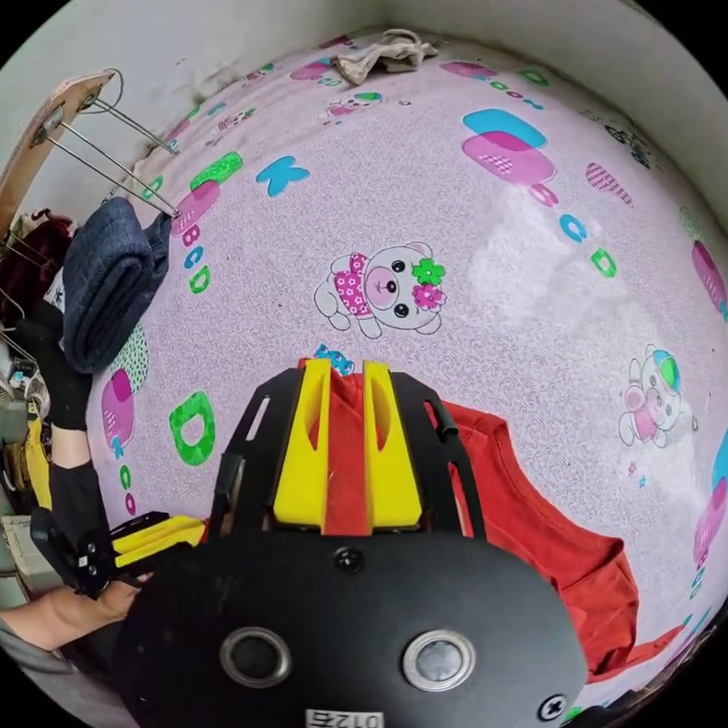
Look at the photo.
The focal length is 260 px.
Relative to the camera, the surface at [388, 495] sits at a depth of 6cm.
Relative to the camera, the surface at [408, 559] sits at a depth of 4cm.
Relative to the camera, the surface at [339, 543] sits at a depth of 5cm.
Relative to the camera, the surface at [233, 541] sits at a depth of 4cm.
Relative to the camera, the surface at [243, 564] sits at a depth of 4cm.
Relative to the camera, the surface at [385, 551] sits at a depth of 5cm.
